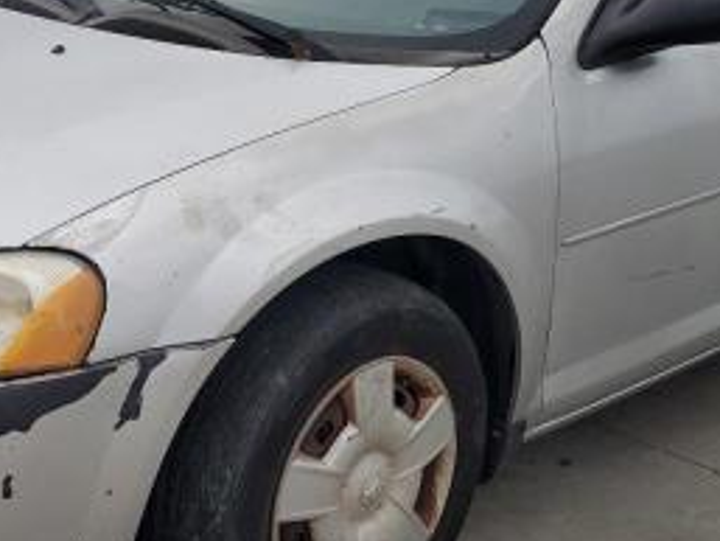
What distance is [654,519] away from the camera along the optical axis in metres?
3.23

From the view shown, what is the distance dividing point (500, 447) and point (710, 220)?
2.19ft

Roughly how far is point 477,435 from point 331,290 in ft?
1.53

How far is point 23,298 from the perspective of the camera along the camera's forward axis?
6.85 feet

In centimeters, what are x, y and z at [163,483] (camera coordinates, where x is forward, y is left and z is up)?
(232, 30, -32)

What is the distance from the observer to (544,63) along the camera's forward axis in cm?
277

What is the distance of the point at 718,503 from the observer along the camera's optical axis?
332 centimetres

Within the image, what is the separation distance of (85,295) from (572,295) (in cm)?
108

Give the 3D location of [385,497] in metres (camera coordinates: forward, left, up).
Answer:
(2.58, -0.04, -0.38)

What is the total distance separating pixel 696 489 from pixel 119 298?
5.52 feet

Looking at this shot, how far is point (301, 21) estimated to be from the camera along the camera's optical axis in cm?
281

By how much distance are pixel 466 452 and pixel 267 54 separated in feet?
2.57

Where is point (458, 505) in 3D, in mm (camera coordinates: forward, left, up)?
(2744, -172, -417)

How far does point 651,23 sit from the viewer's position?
280 cm

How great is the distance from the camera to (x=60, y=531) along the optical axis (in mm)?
2177

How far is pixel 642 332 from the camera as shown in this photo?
310 cm

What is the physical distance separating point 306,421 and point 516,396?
1.94ft

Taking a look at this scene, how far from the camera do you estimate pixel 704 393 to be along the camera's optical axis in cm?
387
